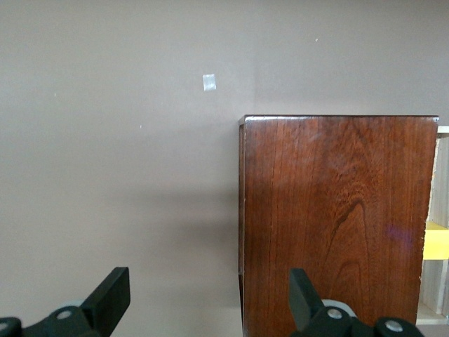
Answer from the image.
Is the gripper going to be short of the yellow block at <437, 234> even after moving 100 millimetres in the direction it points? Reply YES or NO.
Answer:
YES
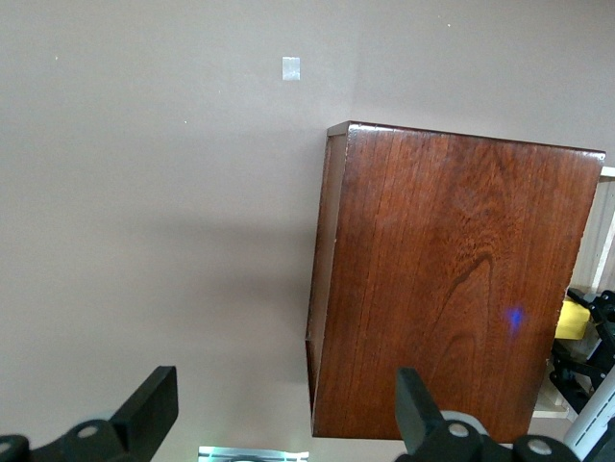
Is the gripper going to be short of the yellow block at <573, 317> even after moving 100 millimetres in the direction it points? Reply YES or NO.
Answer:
YES
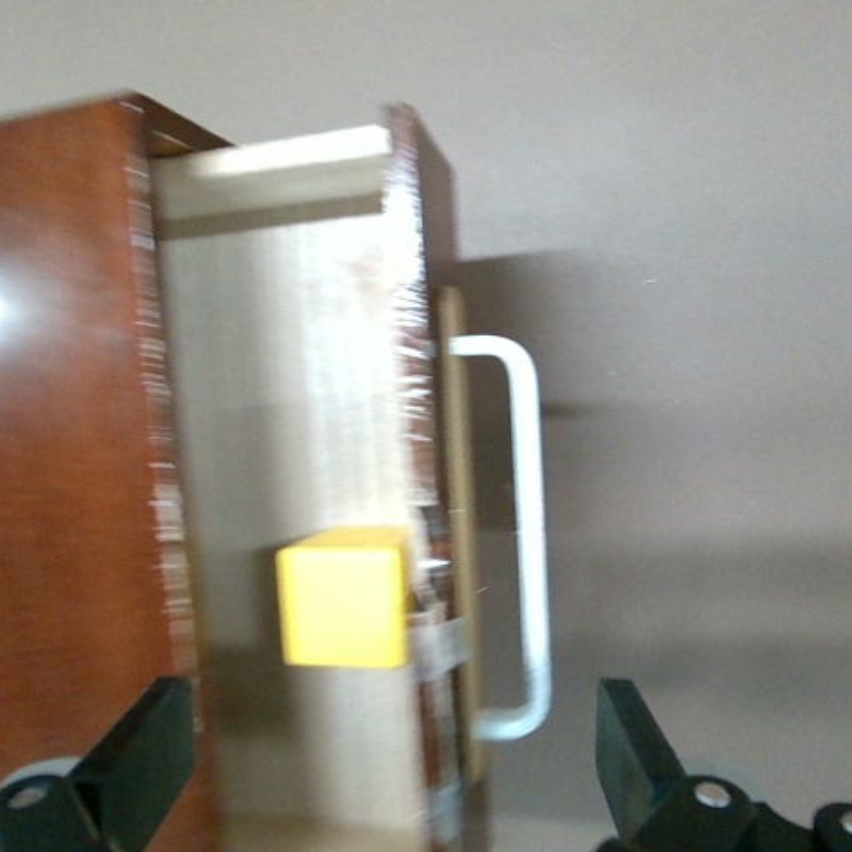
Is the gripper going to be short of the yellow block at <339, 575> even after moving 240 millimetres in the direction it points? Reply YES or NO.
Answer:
NO
